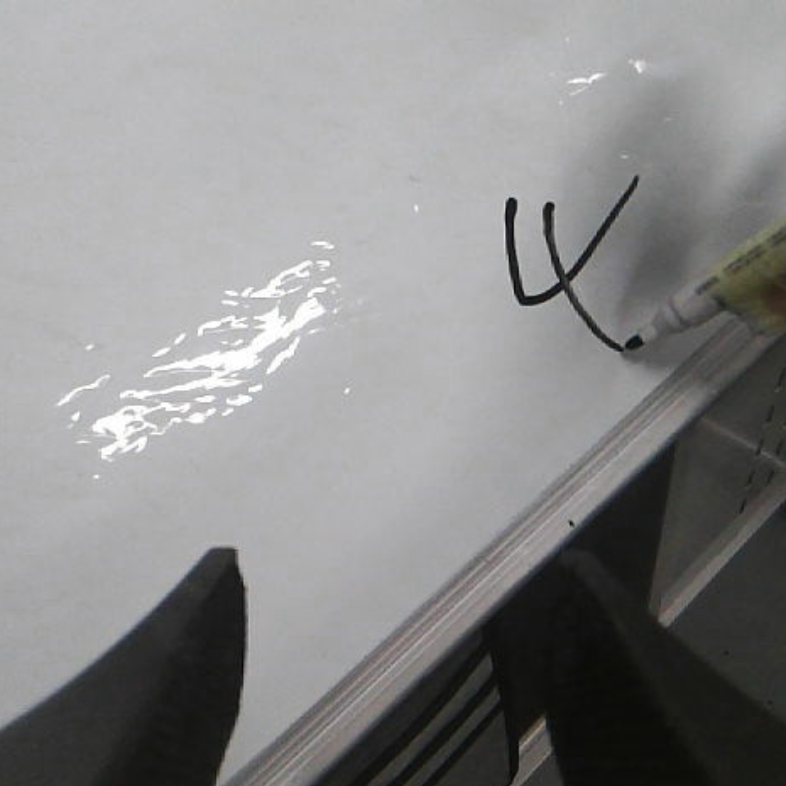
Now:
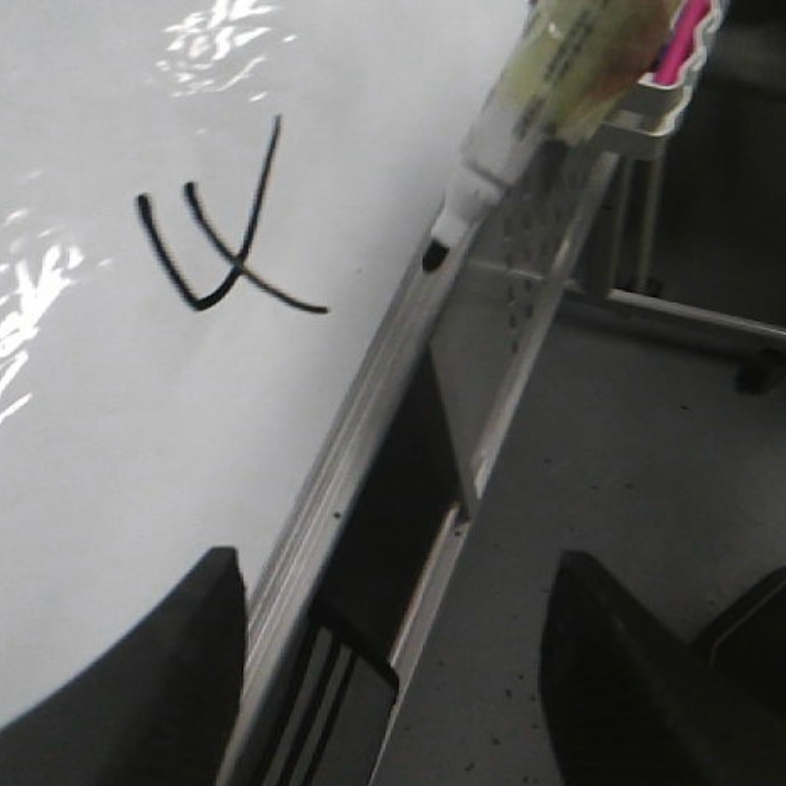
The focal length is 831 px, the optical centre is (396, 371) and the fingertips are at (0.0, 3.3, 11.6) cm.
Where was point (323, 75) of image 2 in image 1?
[684, 159]
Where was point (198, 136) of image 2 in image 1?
[570, 169]
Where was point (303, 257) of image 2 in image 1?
[616, 297]
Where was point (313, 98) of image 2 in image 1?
[669, 174]
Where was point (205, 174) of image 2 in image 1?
[565, 201]
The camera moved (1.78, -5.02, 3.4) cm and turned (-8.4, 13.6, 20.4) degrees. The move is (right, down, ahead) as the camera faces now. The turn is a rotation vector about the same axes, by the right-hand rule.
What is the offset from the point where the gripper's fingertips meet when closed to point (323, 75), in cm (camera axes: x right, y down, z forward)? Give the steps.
Match in image 1: (684, 159)
Lens distortion: small
Without the rotation = (684, 159) rotated by (8.4, -13.6, -20.4) degrees = (377, -18)
Parallax in y = -18 - 75 = -93 px
Pixels from centre = -18 - 371 = -389 px
Depth = (focal length · move down - pixels from centre · move ahead) / parallax = (831 · (-5.02) - (-389) · 3.4) / (-93) = (-4171.62 - (-1322.6)) / (-93) = -2849.02 / (-93) = 30.6 cm
Right of the camera = (x - centre x) · depth / focal length = (323 - 396) · 30.6 / 831 = -2.7 cm
Down from the camera = (y - centre y) · depth / focal length = (75 - 371) · 30.6 / 831 = -10.9 cm
From the fingertips = (right, down, depth) - fingertips = (-2.7, -10.9, 30.6) - (0.0, 3.3, 11.6) = (-2.7, -14.2, 19.0) cm
Between the fingers? no
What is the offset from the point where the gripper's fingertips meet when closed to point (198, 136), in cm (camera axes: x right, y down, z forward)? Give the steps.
Match in image 1: (570, 169)
Lens distortion: small
Without the rotation = (570, 169) rotated by (8.4, -13.6, -20.4) degrees = (271, 24)
Parallax in y = 24 - 136 = -112 px
Pixels from centre = 24 - 371 = -347 px
Depth = (focal length · move down - pixels from centre · move ahead) / parallax = (831 · (-5.02) - (-347) · 3.4) / (-112) = (-4171.62 - (-1179.8)) / (-112) = -2991.82 / (-112) = 26.7 cm
Right of the camera = (x - centre x) · depth / focal length = (198 - 396) · 26.7 / 831 = -6.4 cm
Down from the camera = (y - centre y) · depth / focal length = (136 - 371) · 26.7 / 831 = -7.6 cm
From the fingertips = (right, down, depth) - fingertips = (-6.4, -7.6, 26.7) - (0.0, 3.3, 11.6) = (-6.4, -10.9, 15.1) cm
Between the fingers? no
